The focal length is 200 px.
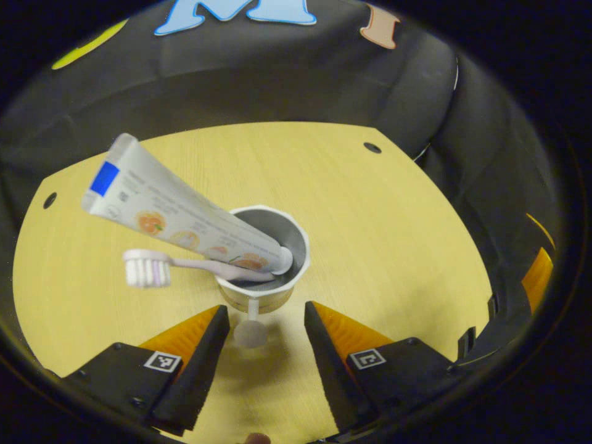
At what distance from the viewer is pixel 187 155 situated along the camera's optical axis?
1.073ft

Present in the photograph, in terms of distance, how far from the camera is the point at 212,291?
21.1 centimetres

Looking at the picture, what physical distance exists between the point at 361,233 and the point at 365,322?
0.152 meters

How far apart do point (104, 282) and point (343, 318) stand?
1.022 feet

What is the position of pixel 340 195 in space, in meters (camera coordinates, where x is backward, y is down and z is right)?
(-0.334, -0.051, 0.077)

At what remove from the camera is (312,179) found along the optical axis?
344mm

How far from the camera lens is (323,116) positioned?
1.550ft

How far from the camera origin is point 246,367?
0.544ft

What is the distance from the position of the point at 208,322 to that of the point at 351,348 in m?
0.088

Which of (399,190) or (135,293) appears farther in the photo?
(399,190)

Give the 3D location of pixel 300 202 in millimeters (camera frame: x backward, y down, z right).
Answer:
(-309, -35, 8)

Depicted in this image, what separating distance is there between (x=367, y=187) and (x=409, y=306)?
252 millimetres

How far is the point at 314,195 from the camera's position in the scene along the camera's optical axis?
323 mm

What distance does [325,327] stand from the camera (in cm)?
10.3

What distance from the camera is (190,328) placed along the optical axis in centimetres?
8.9

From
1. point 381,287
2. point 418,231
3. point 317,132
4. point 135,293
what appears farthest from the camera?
point 317,132

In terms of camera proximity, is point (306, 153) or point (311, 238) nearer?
point (311, 238)

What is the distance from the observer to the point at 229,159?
0.336 metres

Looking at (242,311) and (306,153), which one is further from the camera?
(306,153)

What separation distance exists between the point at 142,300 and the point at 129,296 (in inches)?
0.93

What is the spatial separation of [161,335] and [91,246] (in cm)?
28.5

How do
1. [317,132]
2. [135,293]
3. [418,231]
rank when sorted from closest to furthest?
[135,293] < [418,231] < [317,132]

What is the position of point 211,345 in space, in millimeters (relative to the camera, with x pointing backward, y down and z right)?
(-81, 78, -43)
